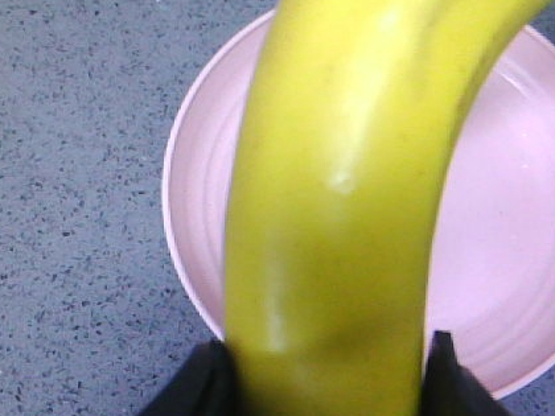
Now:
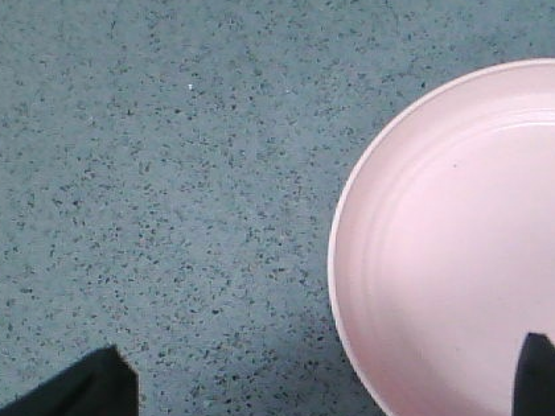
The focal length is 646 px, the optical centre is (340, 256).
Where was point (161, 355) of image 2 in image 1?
[3, 277]
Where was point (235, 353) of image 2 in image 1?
[86, 278]
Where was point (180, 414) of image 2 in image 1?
[22, 339]
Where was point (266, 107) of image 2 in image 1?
[132, 17]
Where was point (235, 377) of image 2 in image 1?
[85, 302]
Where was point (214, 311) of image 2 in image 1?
[65, 232]
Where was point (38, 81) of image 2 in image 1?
out of view
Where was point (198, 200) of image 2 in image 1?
[52, 112]
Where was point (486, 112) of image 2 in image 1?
hidden
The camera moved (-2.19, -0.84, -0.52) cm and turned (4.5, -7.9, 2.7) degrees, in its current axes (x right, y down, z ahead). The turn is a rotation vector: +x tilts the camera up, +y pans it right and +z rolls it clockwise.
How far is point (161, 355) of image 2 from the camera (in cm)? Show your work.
Same point in image 1: (3, 277)
Lens distortion: small
With the camera's turn undone = (3, 277) rotated by (-4.5, 7.9, -2.7) degrees = (110, 338)
Shift in x = 110 − 161 = -51 px
Pixels from centre = 110 − 340 = -230 px
Depth = (focal length × move right − pixels from centre × move ahead) / shift = (646 × (-2.19) − (-230) × (-0.52)) / (-51) = (-1414.74 − 119.6) / (-51) = -1534.34 / (-51) = 30.1 cm
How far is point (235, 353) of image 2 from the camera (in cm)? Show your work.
Same point in image 1: (86, 278)
Lens distortion: small
With the camera's turn undone = (86, 278) rotated by (-4.5, 7.9, -2.7) degrees = (185, 337)
Shift in x = 185 − 235 = -50 px
Pixels from centre = 185 − 340 = -155 px
Depth = (focal length × move right − pixels from centre × move ahead) / shift = (646 × (-2.19) − (-155) × (-0.52)) / (-50) = (-1414.74 − 80.6) / (-50) = -1495.34 / (-50) = 29.9 cm
